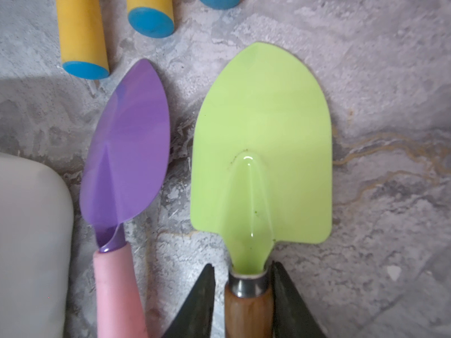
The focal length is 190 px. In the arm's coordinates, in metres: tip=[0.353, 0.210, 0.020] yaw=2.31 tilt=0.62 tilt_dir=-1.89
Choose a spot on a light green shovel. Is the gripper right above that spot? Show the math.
Light green shovel: pixel (262, 183)
Going straight down, the gripper lands at: (246, 274)
Gap right in the image ≈ 0.011 m
Gap up in the image ≈ 0.043 m
Image right, in the arm's axes = (cos(yaw), sin(yaw)) = (cos(2.31), sin(2.31)) = (-0.674, 0.739)
Image up, in the arm's axes = (-sin(yaw), cos(yaw)) = (-0.739, -0.674)
Move = gap right * image right + gap up * image up = 0.011 * (-0.674, 0.739) + 0.043 * (-0.739, -0.674) = (-0.039, -0.021) m
New position = tip + move = (0.353, 0.210) + (-0.039, -0.021) = (0.314, 0.189) m
Distance to move = sqrt((-0.039)^2 + (-0.021)^2) = 0.044 m
Lined up (within 0.02 m)? 0.044 >= 0.02, so no
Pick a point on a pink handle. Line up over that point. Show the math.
Pink handle: pixel (121, 316)
Going straight down, the gripper lands at: (246, 274)
Gap right in the image ≈ -0.063 m
Gap up in the image ≈ -0.023 m
Image right, in the arm's axes = (cos(yaw), sin(yaw)) = (cos(2.31), sin(2.31)) = (-0.674, 0.739)
Image up, in the arm's axes = (-sin(yaw), cos(yaw)) = (-0.739, -0.674)
Move = gap right * image right + gap up * image up = -0.063 * (-0.674, 0.739) + (-0.023) * (-0.739, -0.674) = (0.059, -0.031) m
New position = tip + move = (0.353, 0.210) + (0.059, -0.031) = (0.412, 0.179) m
Distance to move = sqrt(0.059^2 + (-0.031)^2) = 0.067 m
Lined up before the move (within 0.02 m)? 0.067 >= 0.02, so no
